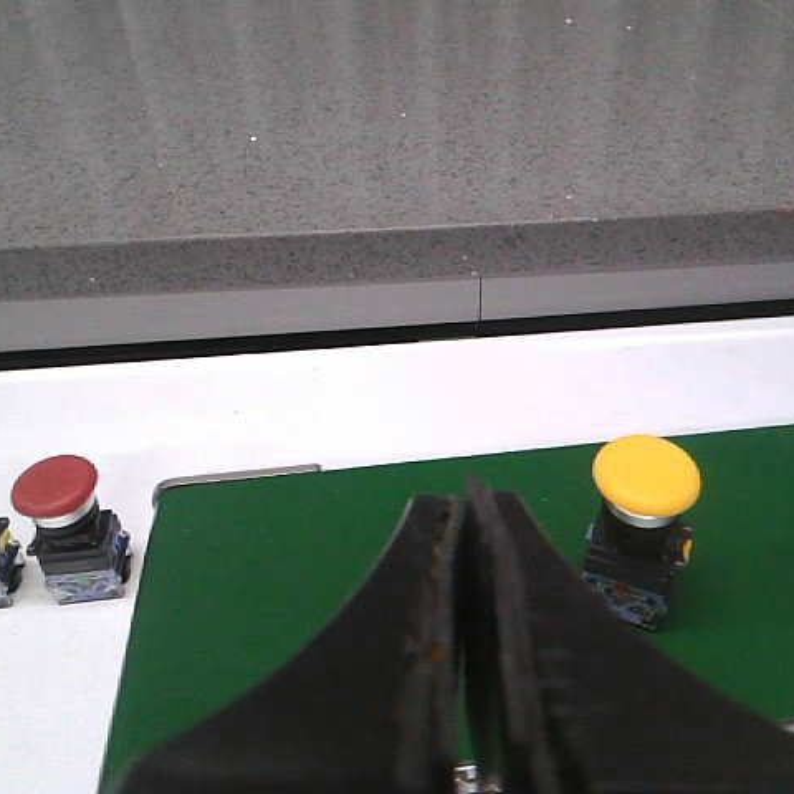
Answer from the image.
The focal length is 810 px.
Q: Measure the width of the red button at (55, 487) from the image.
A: Around 37mm across.
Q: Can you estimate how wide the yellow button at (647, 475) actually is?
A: Roughly 40mm.
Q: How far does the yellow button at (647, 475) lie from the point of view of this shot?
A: 310mm.
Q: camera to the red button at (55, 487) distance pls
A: The camera is 386mm from the red button at (55, 487).
